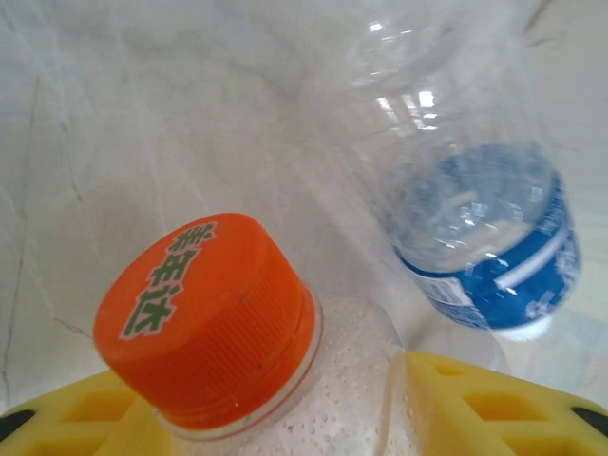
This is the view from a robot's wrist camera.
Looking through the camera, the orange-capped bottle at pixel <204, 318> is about 0.05 meters away.
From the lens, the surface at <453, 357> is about 0.17 meters away.
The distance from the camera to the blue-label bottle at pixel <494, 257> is 0.12 meters.
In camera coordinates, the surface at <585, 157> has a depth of 0.17 meters.
